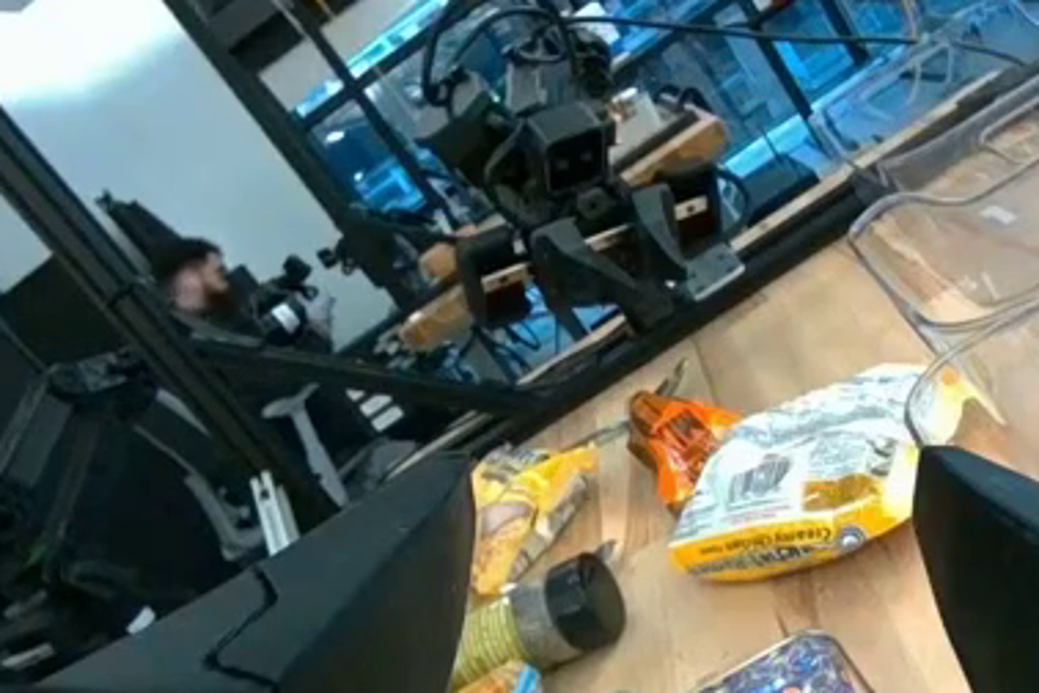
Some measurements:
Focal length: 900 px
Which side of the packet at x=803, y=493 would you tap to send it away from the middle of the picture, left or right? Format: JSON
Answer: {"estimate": "left"}
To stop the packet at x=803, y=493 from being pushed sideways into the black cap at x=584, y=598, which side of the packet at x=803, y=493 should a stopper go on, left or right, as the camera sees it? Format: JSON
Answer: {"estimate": "left"}
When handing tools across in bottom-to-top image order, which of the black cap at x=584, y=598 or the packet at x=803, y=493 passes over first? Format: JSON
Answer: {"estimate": "the black cap"}
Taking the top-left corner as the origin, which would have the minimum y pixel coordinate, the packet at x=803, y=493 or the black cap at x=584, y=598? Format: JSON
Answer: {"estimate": "the packet"}
